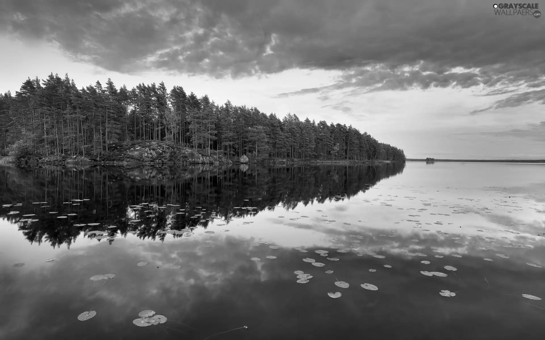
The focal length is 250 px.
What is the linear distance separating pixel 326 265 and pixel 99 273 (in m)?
6.31

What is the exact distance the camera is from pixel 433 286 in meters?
6.34

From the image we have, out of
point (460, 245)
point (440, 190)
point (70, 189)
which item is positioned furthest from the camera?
point (440, 190)

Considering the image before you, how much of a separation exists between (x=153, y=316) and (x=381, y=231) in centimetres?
959

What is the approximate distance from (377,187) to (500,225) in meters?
16.4

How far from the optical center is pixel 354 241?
9.78m

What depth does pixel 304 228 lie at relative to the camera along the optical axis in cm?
1156

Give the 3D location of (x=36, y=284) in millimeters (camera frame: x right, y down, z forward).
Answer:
(-5748, 2793, 6086)

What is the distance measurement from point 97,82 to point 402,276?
3516 inches

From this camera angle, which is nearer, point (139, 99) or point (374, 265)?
point (374, 265)

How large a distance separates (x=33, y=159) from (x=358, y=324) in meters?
83.4

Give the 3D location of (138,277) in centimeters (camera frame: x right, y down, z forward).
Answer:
(-350, 281, 650)

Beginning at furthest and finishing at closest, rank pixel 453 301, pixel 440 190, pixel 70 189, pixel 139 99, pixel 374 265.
pixel 139 99 → pixel 440 190 → pixel 70 189 → pixel 374 265 → pixel 453 301

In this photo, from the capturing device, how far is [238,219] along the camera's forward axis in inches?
513

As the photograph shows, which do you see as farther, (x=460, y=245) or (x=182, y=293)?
(x=460, y=245)

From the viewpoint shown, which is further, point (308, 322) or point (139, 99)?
point (139, 99)

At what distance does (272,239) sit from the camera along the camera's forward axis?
996 centimetres

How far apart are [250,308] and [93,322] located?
2.99m

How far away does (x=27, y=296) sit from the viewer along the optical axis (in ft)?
18.2

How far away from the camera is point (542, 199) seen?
21484 mm

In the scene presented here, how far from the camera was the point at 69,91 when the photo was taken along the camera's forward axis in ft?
219

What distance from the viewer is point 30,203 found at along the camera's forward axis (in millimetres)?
15820

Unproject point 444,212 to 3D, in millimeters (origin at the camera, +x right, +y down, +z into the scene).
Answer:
(10536, 2610, 15250)
